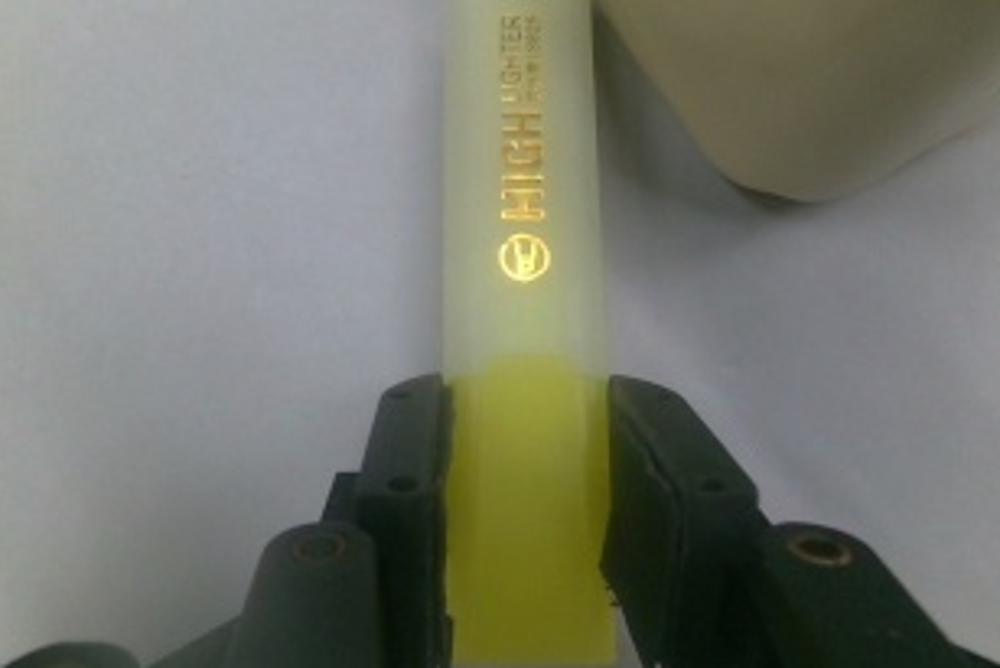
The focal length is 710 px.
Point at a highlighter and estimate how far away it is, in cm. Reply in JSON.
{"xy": [526, 490], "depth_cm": 8.2}
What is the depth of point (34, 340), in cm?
12.7
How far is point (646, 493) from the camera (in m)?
0.07
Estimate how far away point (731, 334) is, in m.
0.13
